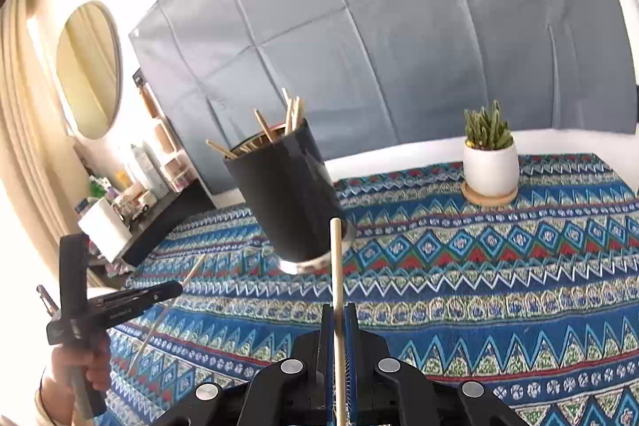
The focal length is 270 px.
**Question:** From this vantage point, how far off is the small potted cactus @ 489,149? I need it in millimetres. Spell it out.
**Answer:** Two hundred eighty-one millimetres

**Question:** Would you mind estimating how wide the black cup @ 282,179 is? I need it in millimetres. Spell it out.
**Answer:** Ninety-eight millimetres

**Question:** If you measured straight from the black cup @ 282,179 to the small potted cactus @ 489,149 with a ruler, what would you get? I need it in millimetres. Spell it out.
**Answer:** Two hundred fifty millimetres

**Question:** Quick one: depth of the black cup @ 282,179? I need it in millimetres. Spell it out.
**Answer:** Two hundred seventy-three millimetres

